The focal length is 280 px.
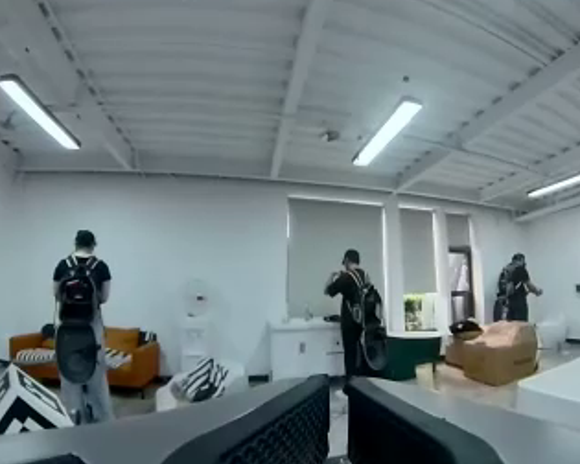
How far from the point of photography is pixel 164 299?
3.39 m

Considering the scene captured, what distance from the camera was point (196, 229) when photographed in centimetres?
361.2

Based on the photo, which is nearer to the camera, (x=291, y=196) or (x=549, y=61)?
(x=549, y=61)

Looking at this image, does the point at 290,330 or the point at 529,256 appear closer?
the point at 290,330

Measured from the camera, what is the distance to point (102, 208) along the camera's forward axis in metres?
3.50

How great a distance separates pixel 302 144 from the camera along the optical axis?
10.671ft

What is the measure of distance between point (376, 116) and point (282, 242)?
6.528 feet

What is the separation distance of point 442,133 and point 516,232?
3.36 m

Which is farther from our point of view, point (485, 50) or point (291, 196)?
point (291, 196)

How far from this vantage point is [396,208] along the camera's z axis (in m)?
4.09

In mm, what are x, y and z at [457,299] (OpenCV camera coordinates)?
(2901, 1190, 4203)

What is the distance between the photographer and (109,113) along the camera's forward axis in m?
2.60

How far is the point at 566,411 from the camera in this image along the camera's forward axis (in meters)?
0.82

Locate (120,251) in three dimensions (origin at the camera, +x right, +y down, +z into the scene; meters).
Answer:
(-2.205, 0.236, 3.434)

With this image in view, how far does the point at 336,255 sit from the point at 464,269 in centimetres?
251.8

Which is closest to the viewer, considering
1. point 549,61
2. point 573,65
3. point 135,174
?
point 573,65

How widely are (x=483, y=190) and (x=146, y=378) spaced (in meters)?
5.67

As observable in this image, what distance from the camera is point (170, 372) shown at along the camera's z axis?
3.22 metres

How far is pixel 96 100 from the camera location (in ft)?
7.74

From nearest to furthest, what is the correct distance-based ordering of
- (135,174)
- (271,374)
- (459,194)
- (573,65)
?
(573,65) < (271,374) < (135,174) < (459,194)

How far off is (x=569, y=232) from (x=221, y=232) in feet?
18.48

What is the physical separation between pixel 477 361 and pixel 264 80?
3.77m

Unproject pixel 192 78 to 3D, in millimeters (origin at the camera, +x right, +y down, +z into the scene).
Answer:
(-857, -1288, 2189)
